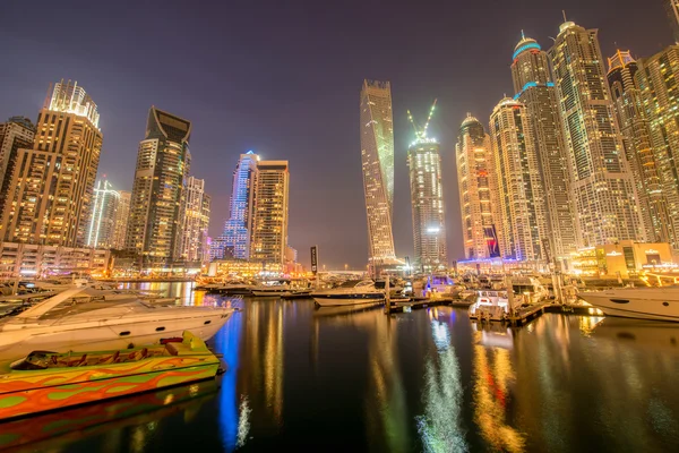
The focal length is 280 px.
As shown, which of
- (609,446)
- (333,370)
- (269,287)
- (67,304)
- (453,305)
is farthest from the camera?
(269,287)

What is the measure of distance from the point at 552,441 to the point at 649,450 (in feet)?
7.75

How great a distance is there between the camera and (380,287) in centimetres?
7062

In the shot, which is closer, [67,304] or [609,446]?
[609,446]

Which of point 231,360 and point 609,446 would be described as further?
point 231,360

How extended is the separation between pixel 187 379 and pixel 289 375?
4667 millimetres

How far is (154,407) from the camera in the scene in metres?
9.86

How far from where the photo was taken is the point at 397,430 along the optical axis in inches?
341

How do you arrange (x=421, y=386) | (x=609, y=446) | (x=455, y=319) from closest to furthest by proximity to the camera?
(x=609, y=446)
(x=421, y=386)
(x=455, y=319)

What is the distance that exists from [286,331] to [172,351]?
1432 cm

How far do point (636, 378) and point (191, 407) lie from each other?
19.7 metres

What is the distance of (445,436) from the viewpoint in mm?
8312

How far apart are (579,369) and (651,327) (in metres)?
17.4

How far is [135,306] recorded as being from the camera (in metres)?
16.2

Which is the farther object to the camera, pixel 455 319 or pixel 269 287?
pixel 269 287

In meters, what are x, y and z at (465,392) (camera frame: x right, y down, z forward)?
(5.37, 7.06, 11.72)

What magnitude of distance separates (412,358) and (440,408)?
7007mm

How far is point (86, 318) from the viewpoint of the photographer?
13742 mm

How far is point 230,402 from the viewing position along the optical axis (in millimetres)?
10523

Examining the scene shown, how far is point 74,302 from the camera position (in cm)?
1905

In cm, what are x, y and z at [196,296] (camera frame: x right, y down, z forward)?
(-3146, 1530, 6050)

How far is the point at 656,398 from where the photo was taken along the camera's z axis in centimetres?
1085

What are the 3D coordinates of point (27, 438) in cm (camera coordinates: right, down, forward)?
(-891, 606, 786)
